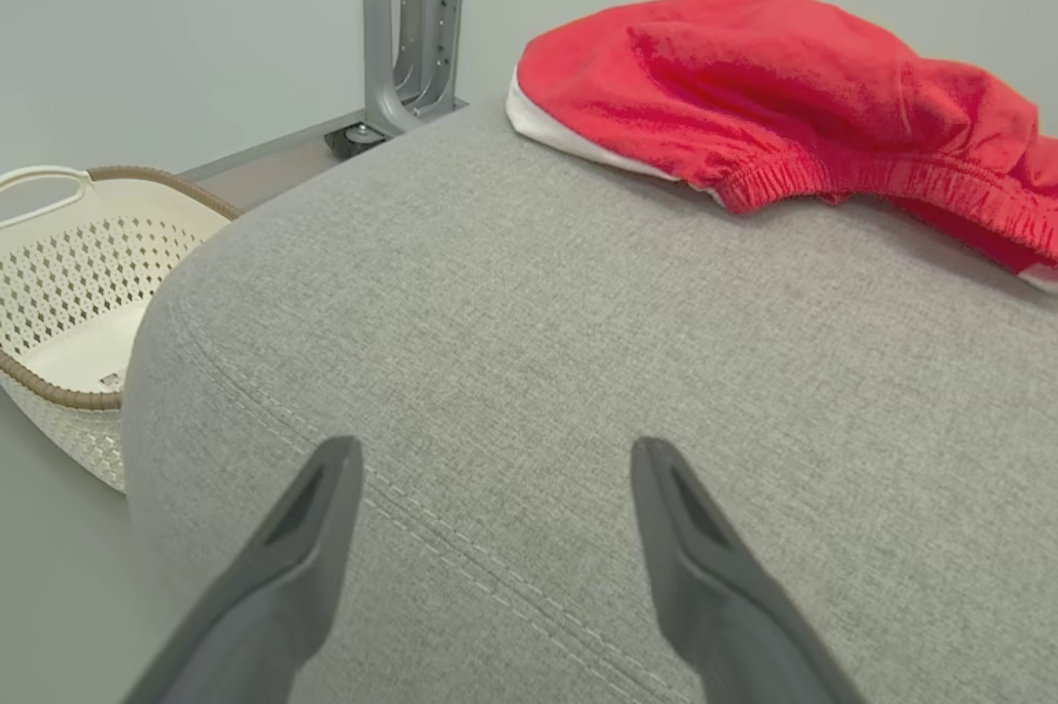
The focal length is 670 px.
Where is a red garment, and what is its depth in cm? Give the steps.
Location: (746, 90)
Endpoints: (801, 194), (865, 21)
Apparent size = √((865 − 801)² + (194 − 21)²) = 184 px
True size ≈ 7.9 cm
Distance = focal length × true size ÷ apparent size = 670 × 7.9 ÷ 184 = 28.8 cm
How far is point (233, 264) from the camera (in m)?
0.264
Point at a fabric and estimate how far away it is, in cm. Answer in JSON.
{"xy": [1028, 475], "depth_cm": 20.3}
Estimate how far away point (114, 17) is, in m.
0.624
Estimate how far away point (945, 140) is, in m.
0.251
